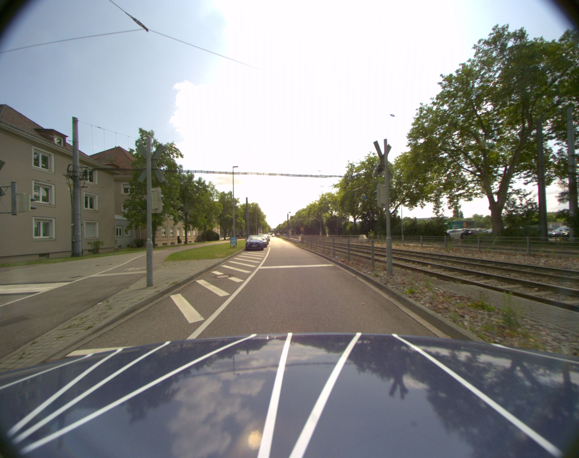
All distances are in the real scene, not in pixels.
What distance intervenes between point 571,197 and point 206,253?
29.7m

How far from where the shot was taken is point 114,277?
8.49m

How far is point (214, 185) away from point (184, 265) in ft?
138

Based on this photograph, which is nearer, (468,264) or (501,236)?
(468,264)

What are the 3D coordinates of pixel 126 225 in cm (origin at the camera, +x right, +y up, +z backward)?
(-2596, 91, -3224)

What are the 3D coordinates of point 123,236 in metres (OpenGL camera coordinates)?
(-25.88, -0.75, -31.40)

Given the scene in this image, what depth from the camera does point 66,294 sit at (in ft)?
20.3

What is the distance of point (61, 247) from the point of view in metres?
18.9

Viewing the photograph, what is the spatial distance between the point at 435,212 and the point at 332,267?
26.3m

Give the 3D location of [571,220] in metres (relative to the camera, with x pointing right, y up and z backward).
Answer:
(22.19, 0.84, -16.08)

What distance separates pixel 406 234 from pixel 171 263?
36132 mm

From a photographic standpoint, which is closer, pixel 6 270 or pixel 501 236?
pixel 6 270

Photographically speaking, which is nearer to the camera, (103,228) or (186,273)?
(186,273)

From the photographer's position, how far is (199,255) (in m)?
15.8

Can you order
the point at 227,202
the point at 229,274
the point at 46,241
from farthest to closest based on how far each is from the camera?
the point at 227,202, the point at 46,241, the point at 229,274

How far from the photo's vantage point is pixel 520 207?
19.5 m

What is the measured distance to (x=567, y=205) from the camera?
15.7 meters

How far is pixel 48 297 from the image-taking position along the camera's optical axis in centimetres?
585

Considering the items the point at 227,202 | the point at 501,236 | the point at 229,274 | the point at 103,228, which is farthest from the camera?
the point at 227,202

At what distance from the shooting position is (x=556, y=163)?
843 inches

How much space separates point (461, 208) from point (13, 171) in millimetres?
44190

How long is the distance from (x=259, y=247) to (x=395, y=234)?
95.5 ft

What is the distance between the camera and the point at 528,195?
1887cm
